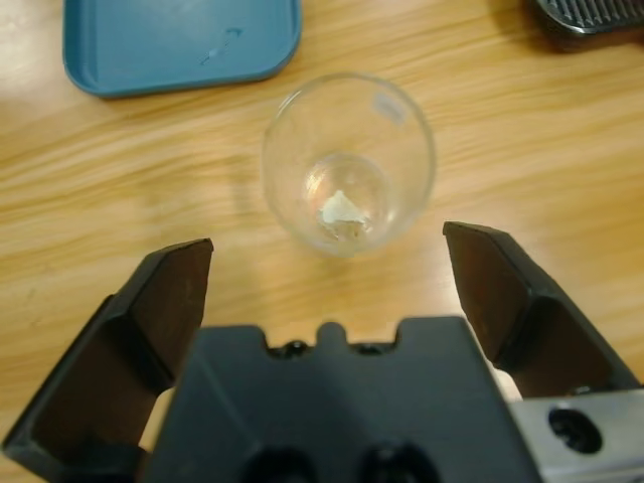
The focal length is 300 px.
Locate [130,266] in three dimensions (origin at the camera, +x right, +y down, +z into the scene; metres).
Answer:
(-0.140, 0.004, 0.211)

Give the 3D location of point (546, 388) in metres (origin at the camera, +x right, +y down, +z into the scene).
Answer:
(0.054, 0.032, 0.074)

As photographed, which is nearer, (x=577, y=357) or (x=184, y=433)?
(x=184, y=433)

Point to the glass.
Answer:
(349,162)

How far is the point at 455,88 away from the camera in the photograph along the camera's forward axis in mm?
200

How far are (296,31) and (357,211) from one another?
127 millimetres

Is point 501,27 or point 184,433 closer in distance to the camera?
point 184,433

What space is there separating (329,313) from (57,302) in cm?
19.7

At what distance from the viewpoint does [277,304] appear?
20.4cm

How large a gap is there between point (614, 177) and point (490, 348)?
0.193 m

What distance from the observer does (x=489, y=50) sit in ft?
0.652

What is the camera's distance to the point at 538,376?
76 mm

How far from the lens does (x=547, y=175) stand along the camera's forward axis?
195 mm

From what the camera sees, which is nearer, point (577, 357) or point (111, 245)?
point (577, 357)

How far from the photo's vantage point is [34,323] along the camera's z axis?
0.215 meters

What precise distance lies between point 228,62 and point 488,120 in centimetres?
18.1

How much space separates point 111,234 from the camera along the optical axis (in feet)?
0.695

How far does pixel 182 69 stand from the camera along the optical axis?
0.685ft
